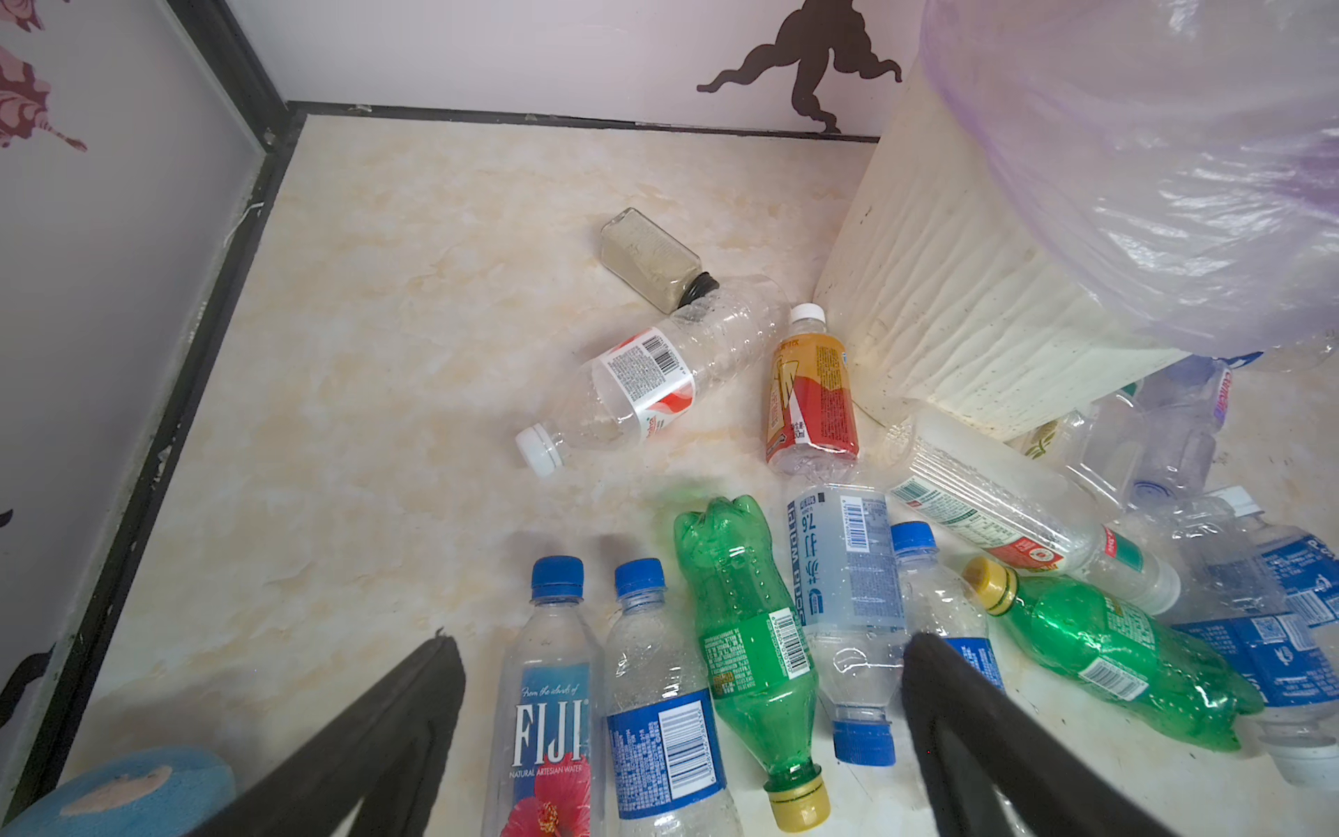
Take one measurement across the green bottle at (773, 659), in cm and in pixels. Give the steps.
Physical span ≈ 5.4 cm
Edge pixels: (710, 676), (808, 651)
Apparent span = √((808 - 710)² + (676 - 651)²) = 101 px
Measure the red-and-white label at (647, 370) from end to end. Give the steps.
Physical span ≈ 5.9 cm
Edge pixels: (629, 339), (674, 417)
Apparent span = √((674 - 629)² + (417 - 339)²) = 90 px
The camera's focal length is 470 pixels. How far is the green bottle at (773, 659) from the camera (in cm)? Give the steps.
Distance from the camera = focal length · physical span / apparent span = 470 · 5.4 / 101 = 25.1 cm
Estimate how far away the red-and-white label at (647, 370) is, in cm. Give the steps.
Distance from the camera = focal length · physical span / apparent span = 470 · 5.9 / 90 = 30.8 cm
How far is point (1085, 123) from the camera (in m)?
0.182
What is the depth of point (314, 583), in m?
0.285
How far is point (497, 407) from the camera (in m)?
0.353
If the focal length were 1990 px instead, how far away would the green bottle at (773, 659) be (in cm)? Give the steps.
Distance from the camera = focal length · physical span / apparent span = 1990 · 5.4 / 101 = 106.4 cm
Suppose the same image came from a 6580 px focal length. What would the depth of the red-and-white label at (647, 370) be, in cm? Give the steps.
Distance from the camera = focal length · physical span / apparent span = 6580 · 5.9 / 90 = 431.4 cm
